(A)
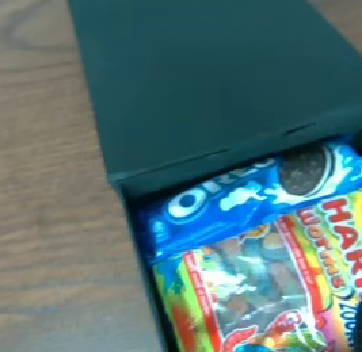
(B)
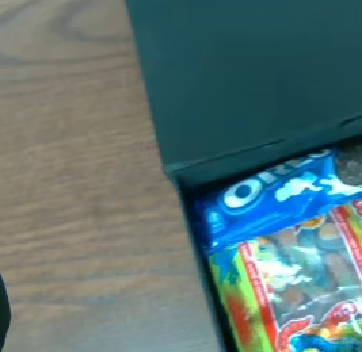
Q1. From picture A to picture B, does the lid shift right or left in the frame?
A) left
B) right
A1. B)

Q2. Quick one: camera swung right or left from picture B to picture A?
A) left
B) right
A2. B)

